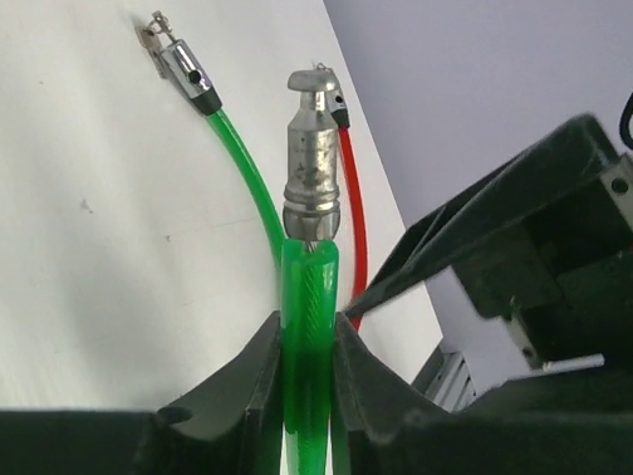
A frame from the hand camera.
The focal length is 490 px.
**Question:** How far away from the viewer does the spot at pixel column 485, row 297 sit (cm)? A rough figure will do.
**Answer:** Roughly 23cm.

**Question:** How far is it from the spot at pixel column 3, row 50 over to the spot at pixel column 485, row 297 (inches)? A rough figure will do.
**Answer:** About 11in apart.

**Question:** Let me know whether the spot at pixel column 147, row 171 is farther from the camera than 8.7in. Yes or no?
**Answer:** yes

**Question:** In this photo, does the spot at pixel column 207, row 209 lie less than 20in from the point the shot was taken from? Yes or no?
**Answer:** yes

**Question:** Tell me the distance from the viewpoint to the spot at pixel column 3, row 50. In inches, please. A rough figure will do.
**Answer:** Its depth is about 11in.

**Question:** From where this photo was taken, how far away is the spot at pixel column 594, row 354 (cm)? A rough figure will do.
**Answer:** Maybe 20cm.

